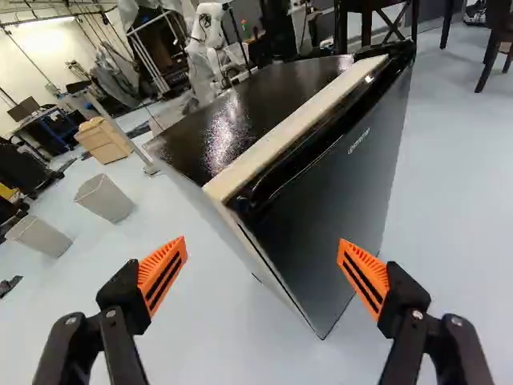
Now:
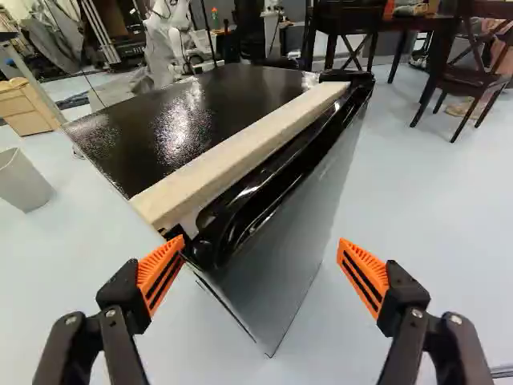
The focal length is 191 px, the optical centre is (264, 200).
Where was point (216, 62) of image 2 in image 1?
[251, 70]
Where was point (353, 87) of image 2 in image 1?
[390, 58]
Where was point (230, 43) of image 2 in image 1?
[261, 49]
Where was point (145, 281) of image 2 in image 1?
on the gripper
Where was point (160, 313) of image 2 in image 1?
[224, 301]
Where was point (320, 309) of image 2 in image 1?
hidden
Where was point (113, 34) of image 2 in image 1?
[161, 66]
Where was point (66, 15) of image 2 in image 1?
[123, 58]
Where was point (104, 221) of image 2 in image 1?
[173, 225]
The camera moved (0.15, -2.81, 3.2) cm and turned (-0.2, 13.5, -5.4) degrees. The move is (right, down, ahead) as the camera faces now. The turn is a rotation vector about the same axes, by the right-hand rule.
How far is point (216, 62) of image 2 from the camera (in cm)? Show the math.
In image 1: (251, 70)
Lens distortion: small
Corrected for the turn = (251, 70) rotated by (0.2, -13.5, 5.4) degrees = (217, 61)
Shift in x = 217 − 216 = 1 px, too small to triangulate
Estimated depth ≈ 199.1 cm
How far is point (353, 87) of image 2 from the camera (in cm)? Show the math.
In image 1: (390, 58)
Lens distortion: small
Corrected for the turn = (390, 58) rotated by (0.2, -13.5, 5.4) degrees = (344, 83)
Shift in x = 344 − 353 = -9 px, too small to triangulate
Estimated depth ≈ 37.0 cm
